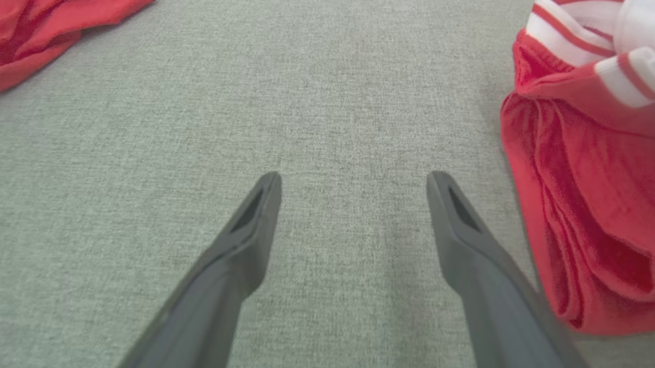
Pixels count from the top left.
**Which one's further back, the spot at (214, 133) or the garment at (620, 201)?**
The spot at (214, 133), by depth.

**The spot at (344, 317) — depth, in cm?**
Looks like 13.5 centimetres.

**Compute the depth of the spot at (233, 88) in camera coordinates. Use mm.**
Maybe 201 millimetres.

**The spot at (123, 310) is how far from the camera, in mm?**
It's 139 millimetres away.

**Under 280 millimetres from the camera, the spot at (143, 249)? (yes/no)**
yes

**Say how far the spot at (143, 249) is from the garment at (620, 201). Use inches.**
Roughly 7.3 inches.

